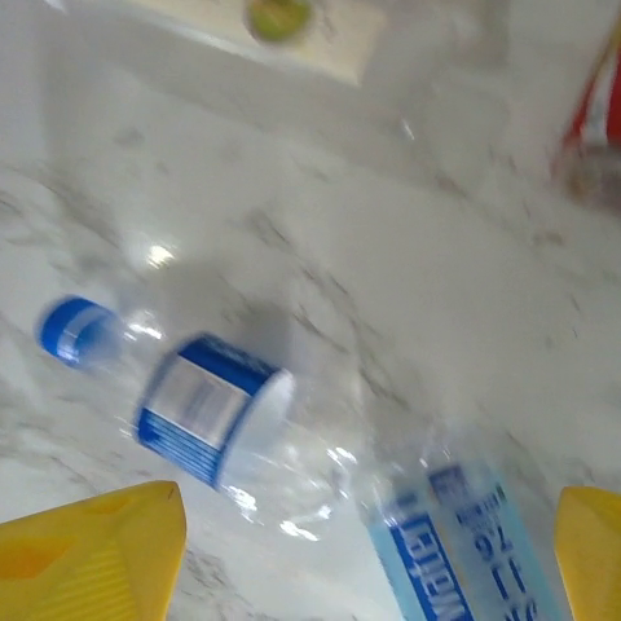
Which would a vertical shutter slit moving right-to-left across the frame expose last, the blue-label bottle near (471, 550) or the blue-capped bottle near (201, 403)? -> The blue-capped bottle.
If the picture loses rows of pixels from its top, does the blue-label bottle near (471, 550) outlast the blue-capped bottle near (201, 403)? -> Yes.
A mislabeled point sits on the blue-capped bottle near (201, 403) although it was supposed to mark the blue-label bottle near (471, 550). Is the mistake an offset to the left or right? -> Left.
